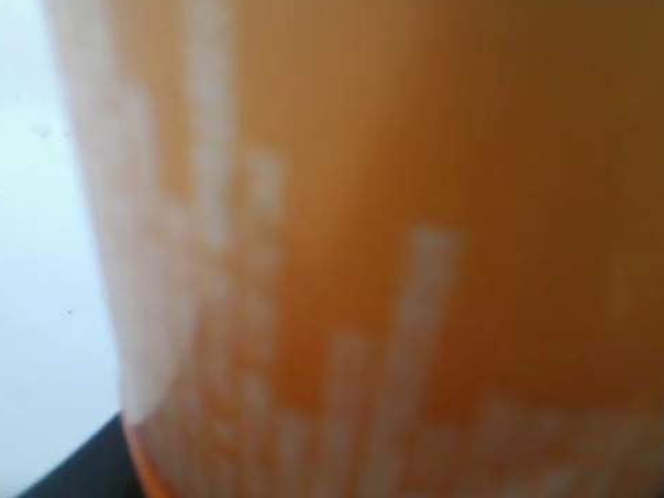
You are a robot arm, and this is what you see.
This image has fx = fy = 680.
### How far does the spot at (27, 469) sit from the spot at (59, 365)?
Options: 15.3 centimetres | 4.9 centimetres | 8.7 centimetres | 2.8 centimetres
2.8 centimetres

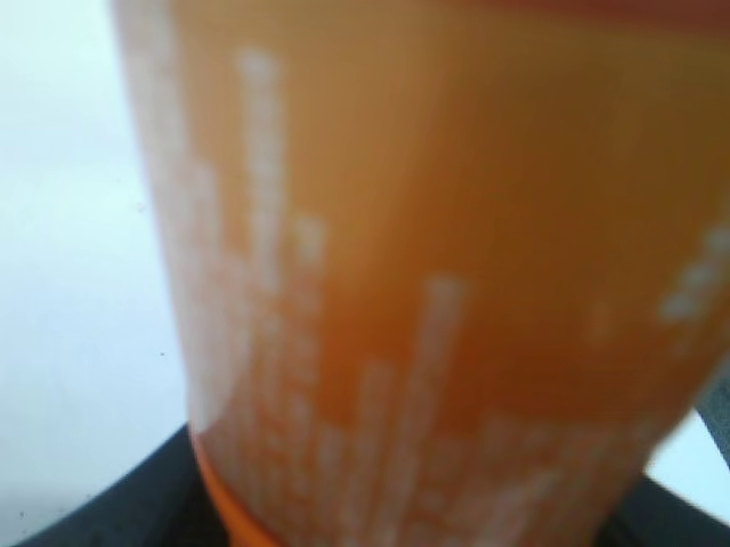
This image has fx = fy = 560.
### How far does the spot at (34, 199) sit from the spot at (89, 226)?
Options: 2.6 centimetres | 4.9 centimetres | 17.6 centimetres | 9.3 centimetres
2.6 centimetres

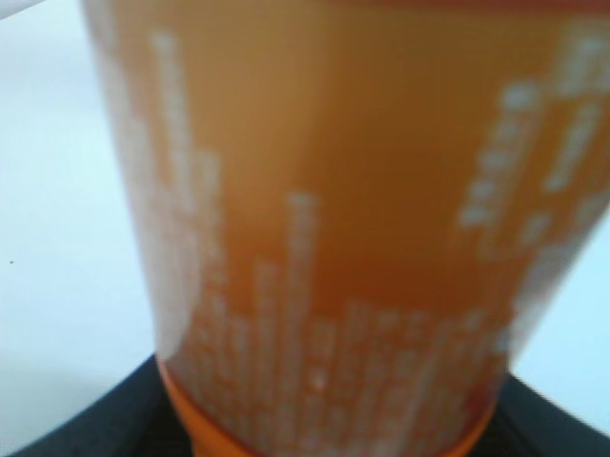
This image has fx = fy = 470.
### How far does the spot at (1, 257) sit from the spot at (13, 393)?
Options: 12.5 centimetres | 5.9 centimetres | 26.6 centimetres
5.9 centimetres

